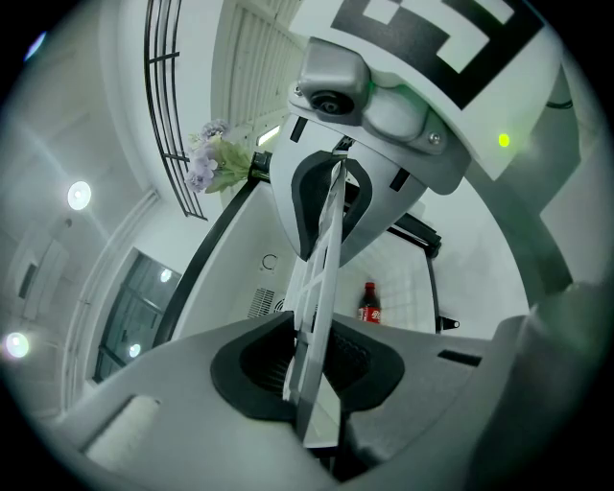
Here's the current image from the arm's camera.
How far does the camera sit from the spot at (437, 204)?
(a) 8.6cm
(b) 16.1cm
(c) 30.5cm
c
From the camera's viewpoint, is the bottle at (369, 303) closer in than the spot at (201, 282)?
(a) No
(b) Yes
a
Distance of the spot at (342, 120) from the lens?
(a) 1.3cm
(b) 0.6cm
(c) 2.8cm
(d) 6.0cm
d
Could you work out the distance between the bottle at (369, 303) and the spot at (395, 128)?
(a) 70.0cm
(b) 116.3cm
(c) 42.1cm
c
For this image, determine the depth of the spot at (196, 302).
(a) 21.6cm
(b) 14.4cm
b
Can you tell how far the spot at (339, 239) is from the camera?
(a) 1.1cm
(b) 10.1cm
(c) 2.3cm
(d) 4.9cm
b
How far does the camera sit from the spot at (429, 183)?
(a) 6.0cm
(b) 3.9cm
a
